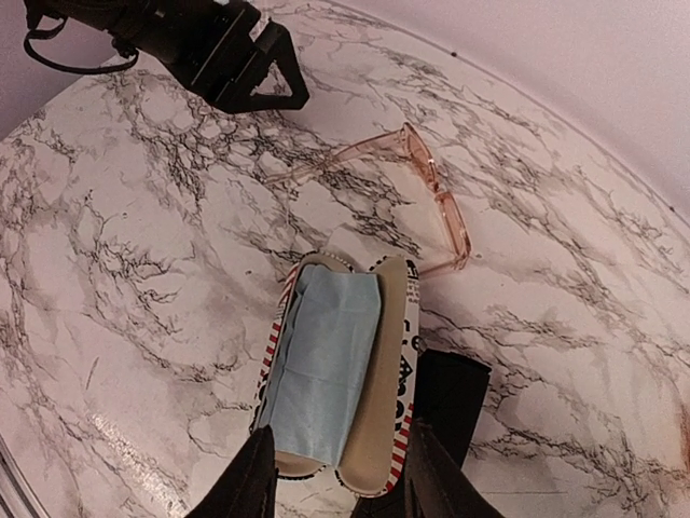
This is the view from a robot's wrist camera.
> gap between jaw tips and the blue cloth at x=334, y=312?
Approximately 168 millimetres.
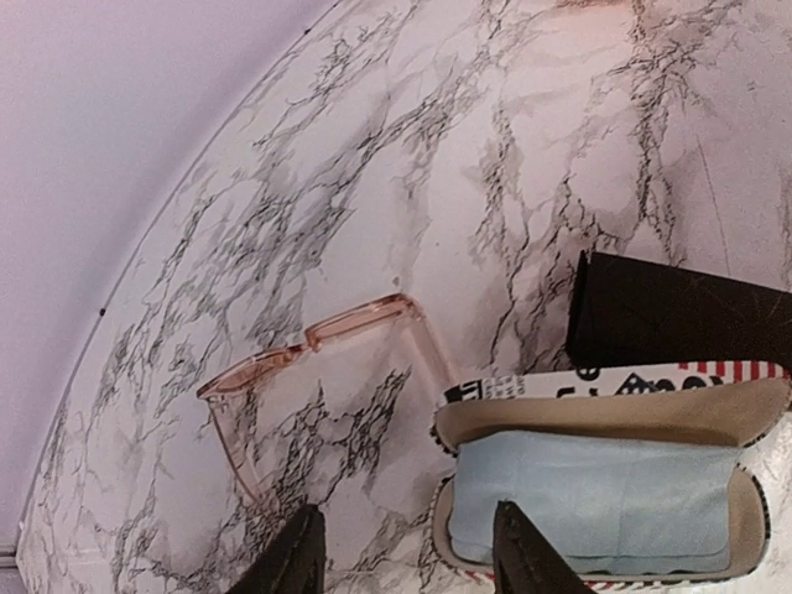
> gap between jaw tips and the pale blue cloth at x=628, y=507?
Approximately 131 millimetres.
